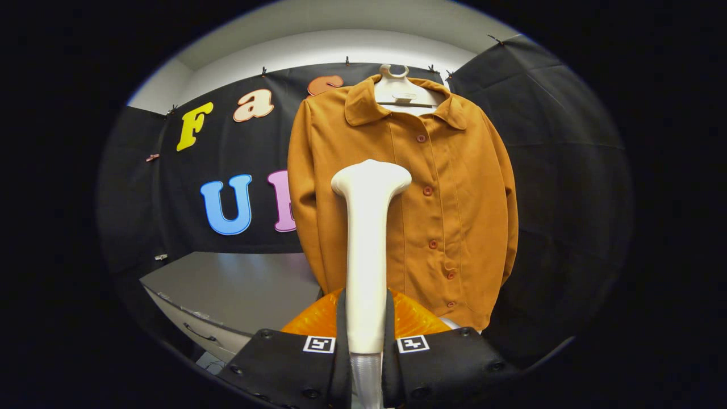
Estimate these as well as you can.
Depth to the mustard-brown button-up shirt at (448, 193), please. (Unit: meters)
0.300 m
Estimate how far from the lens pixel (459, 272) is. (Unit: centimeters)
29.7 cm
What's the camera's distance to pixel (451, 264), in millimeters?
298 mm
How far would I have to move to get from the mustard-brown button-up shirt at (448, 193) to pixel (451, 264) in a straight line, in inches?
5.8 in
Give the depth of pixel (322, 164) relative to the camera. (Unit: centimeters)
27.9 cm
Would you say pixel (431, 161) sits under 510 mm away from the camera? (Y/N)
Y
